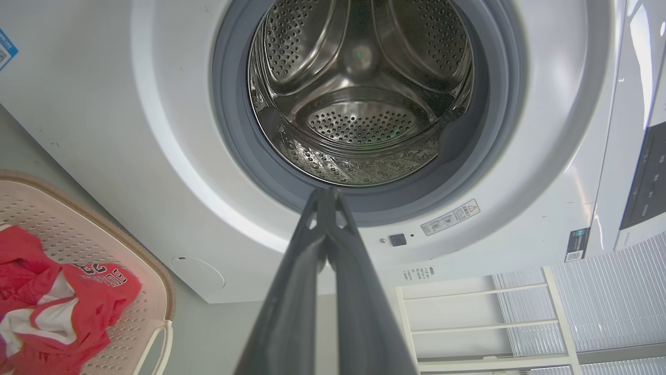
Query: Let me know the depth of the spot at pixel (494, 62). Round it.
Result: about 25 centimetres
Query: the depth at the spot at pixel (51, 279)? Round it.
Result: about 28 centimetres
Query: Would you say the spot at pixel (269, 203) or the spot at pixel (304, 103) is farther from the camera?
Result: the spot at pixel (304, 103)
Query: Q: distance between the spot at pixel (475, 223) and the spot at pixel (118, 167)? Round it.
Result: about 52 centimetres
Query: I need to know which is nearer the camera, the spot at pixel (95, 100) or the spot at pixel (118, 167).
Result: the spot at pixel (95, 100)
Query: Along the viewing direction, how far away is the spot at pixel (475, 223)? Round it.
Result: about 36 centimetres
